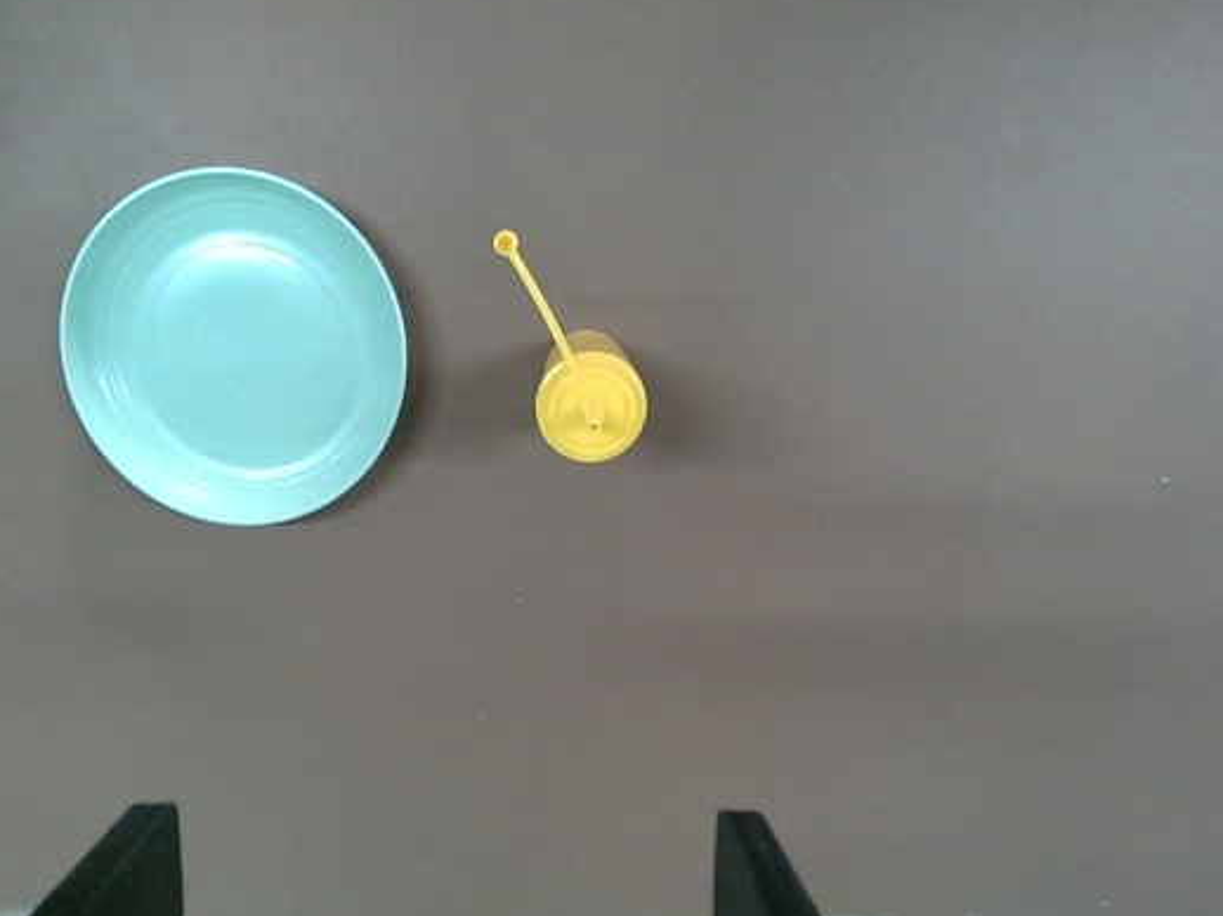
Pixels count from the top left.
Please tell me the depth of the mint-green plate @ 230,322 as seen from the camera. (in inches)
It's 20.8 inches away.
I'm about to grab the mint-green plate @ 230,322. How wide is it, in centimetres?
Approximately 19.7 centimetres.
